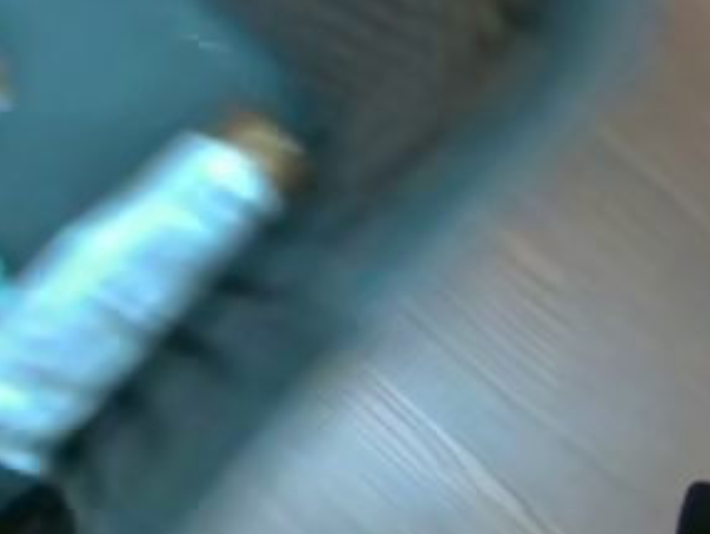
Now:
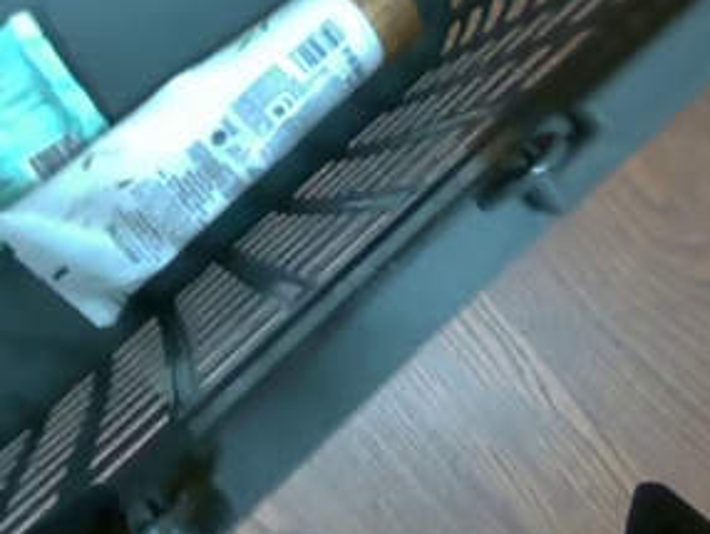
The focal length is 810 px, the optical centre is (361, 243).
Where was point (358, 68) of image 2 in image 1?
[238, 204]
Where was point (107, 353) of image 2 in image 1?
[27, 495]
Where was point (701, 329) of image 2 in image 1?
[613, 397]
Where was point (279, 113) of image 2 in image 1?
[167, 255]
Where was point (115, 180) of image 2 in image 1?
[18, 336]
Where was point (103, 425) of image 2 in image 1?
out of view
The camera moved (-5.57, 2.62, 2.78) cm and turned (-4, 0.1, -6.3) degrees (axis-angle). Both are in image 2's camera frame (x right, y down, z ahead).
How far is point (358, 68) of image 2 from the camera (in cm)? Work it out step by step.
In image 1: (238, 204)
Lens distortion: small
Corrected for the turn = (238, 204) rotated by (4, -0.1, 6.3) degrees = (244, 134)
Parallax in x = 244 - 358 = -114 px
Pixels from centre = 244 - 361 = -117 px
Depth = (focal length * move right - pixels from centre * move ahead) / parallax = (810 * (-5.57) - (-117) * 2.78) / (-114) = (-4511.7 - (-325.26)) / (-114) = -4186.44 / (-114) = 36.7 cm
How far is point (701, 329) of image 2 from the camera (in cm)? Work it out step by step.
In image 1: (613, 397)
Lens distortion: small
Corrected for the turn = (613, 397) rotated by (4, -0.1, 6.3) degrees = (593, 365)
Parallax in x = 593 - 701 = -108 px
Pixels from centre = 593 - 361 = 232 px
Depth = (focal length * move right - pixels from centre * move ahead) / parallax = (810 * (-5.57) - 232 * 2.78) / (-108) = (-4511.7 - 644.96) / (-108) = -5156.66 / (-108) = 47.7 cm
